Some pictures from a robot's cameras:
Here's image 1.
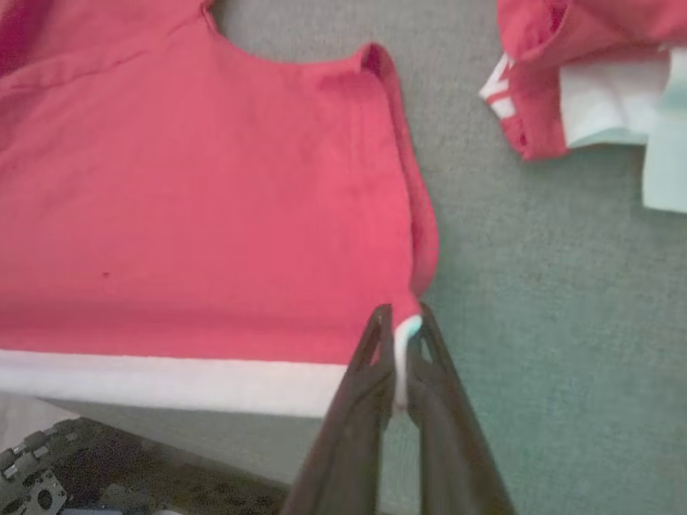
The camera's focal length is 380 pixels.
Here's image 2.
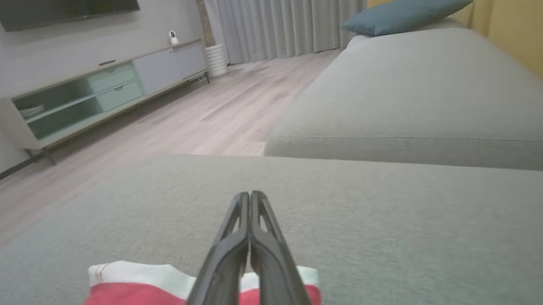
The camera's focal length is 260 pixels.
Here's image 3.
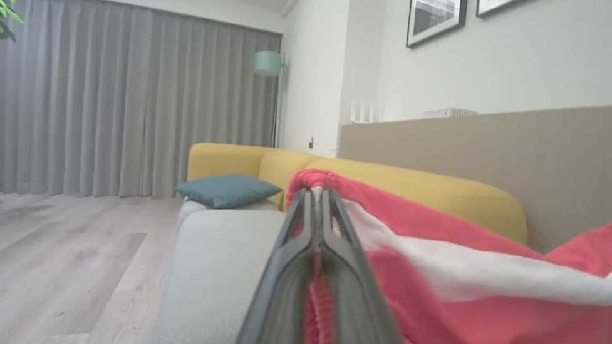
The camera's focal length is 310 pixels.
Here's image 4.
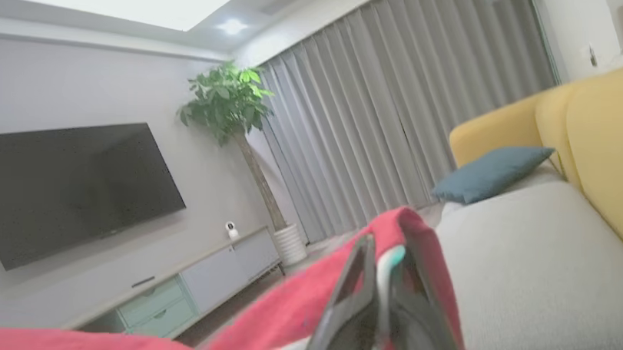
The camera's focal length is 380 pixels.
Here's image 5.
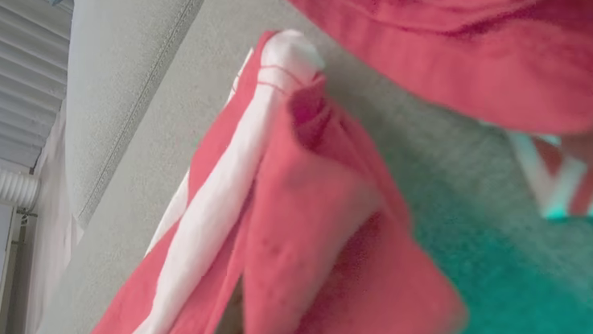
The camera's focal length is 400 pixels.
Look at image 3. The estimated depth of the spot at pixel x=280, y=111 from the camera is 3669 millimeters.
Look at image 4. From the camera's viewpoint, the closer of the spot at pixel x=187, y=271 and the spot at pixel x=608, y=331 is the spot at pixel x=608, y=331.
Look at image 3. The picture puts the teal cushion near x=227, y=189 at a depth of 1771 millimeters.
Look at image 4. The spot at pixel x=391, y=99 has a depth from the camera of 3823 millimeters.
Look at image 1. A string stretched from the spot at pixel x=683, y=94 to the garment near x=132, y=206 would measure 233 millimeters.
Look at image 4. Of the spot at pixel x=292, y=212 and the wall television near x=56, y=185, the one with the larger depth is the spot at pixel x=292, y=212.
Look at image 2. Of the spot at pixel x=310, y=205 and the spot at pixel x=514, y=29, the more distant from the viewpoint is the spot at pixel x=514, y=29.
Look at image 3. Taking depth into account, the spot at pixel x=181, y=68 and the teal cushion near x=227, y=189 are 2358 millimeters apart.
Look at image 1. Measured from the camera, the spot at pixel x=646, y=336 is 130 millimeters away.
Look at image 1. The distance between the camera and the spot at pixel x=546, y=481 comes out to 139 millimeters.
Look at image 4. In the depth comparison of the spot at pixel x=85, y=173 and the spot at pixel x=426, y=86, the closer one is the spot at pixel x=85, y=173.
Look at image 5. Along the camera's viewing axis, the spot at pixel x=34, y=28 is 3171 millimeters out.
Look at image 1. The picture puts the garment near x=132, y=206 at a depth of 203 millimeters.
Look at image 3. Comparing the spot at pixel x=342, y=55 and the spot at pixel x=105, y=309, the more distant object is the spot at pixel x=342, y=55.
